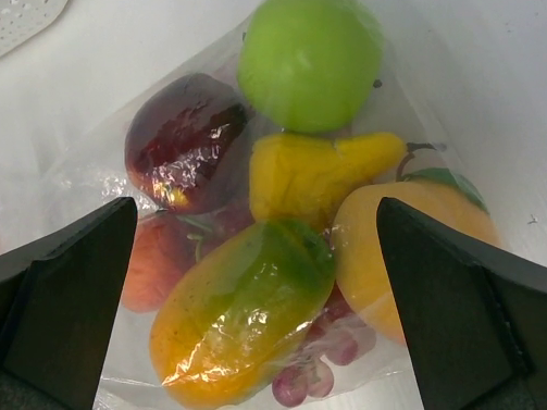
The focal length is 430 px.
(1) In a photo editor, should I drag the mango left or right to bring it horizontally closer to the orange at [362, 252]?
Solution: right
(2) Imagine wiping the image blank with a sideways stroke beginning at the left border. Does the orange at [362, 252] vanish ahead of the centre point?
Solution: no
